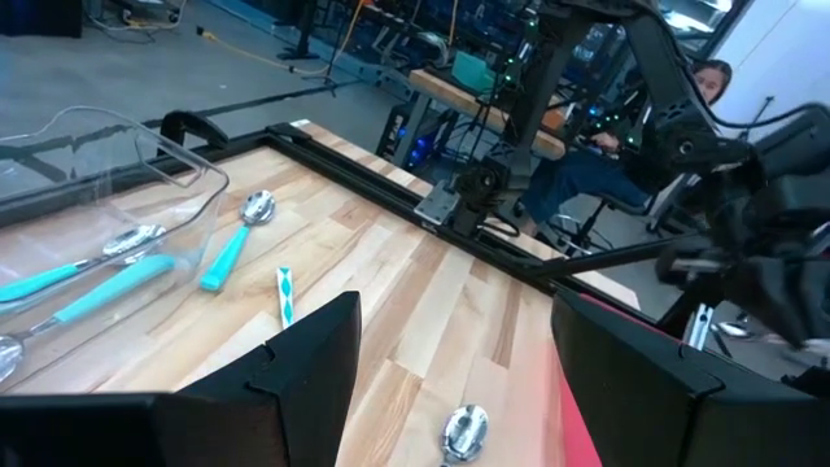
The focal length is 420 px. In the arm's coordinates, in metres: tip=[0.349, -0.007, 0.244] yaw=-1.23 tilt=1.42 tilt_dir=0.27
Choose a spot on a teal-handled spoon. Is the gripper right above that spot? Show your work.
Teal-handled spoon: at (153, 265)
Where the gripper would land: below the image
Offset right in the image ≈ -0.180 m
Offset up in the image ≈ 0.239 m
Image right, in the arm's axes = (cos(yaw), sin(yaw)) = (cos(-1.23), sin(-1.23)) = (0.334, -0.942)
Image up, in the arm's axes = (-sin(yaw), cos(yaw)) = (0.942, 0.334)
Move = offset right × image right + offset up × image up = -0.180 × (0.334, -0.942) + 0.239 × (0.942, 0.334) = (0.165, 0.249) m
New position = tip + move = (0.349, -0.007) + (0.165, 0.249) = (0.514, 0.242) m
Length of the move = √(0.165² + 0.249²) = 0.299 m
Lined up (within 0.02 m)? 0.299 ≥ 0.02, so no
